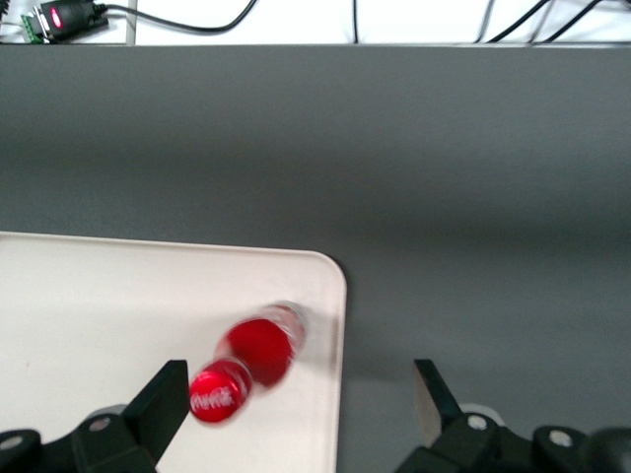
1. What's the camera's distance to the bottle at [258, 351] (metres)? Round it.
0.25 metres
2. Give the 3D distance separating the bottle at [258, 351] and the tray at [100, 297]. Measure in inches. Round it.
9 inches
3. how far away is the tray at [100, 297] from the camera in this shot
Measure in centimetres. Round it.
38 centimetres
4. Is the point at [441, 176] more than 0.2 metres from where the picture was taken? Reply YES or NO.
YES
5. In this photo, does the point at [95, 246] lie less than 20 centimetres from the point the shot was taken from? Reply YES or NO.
NO
